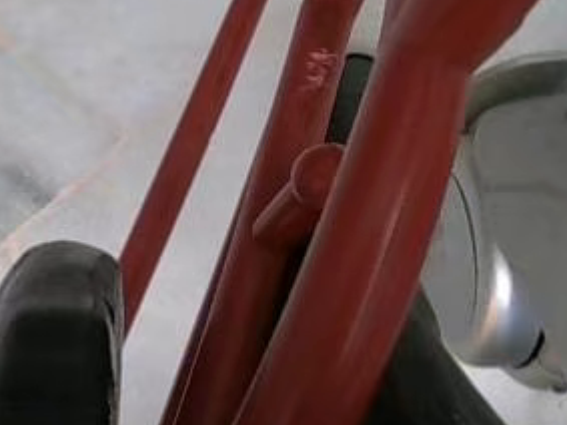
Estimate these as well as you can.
Point <69, 23> lies at roughly 59.5 centimetres from the camera.
The camera is separated from point <31, 25> by 59.4 centimetres.
The camera sees point <31, 141> at a depth of 61.2 centimetres.
Measured in 3D, the distance from point <563, 15> to point <537, 337> is 38.6 centimetres.
Depth-wise, of point <327, 113> and point <537, 337>, the nearer is point <327, 113>.
The real-world distance between point <31, 25> and point <327, 113> is approximately 53.4 centimetres.
